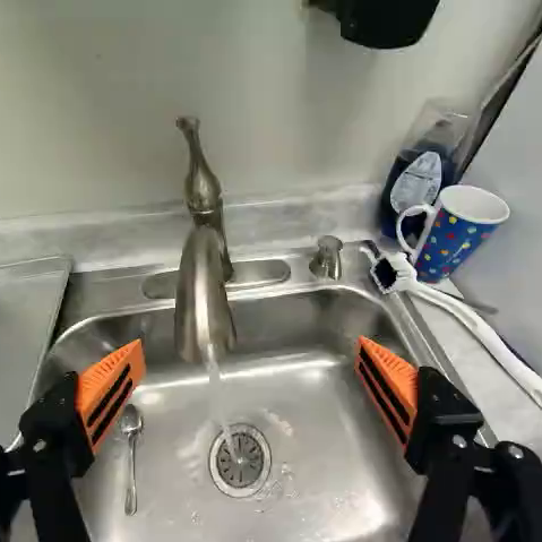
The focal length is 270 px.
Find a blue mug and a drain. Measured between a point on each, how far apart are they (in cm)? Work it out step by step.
Blue mug: pixel (466, 214), depth ≈ 37.3 cm
Drain: pixel (240, 478), depth ≈ 47.8 cm
Gap in the image plane ≈ 54.7 cm
Depth gap = 47.8 - 37.3 = 10.5 cm
Total distance = √(gap in the image plane² + depth gap²) = √(54.7² + 10.5²) = 55.7 cm
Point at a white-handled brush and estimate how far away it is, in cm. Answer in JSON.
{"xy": [393, 274], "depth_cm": 43.3}
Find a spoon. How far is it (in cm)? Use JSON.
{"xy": [131, 421], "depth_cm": 51.1}
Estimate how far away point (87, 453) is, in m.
0.12
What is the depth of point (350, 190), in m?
0.49
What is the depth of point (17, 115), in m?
0.34
